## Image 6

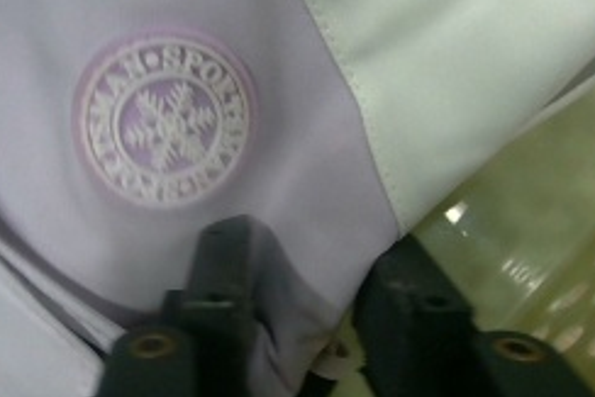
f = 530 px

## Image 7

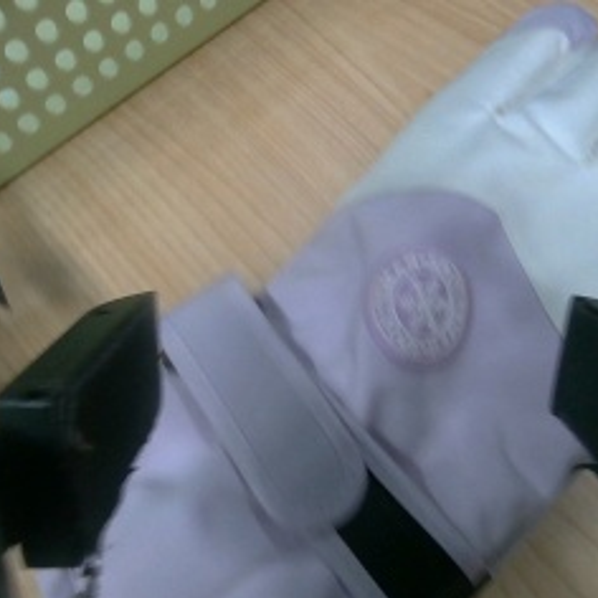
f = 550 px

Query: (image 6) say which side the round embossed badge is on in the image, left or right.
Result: left
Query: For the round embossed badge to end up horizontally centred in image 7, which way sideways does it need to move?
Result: left
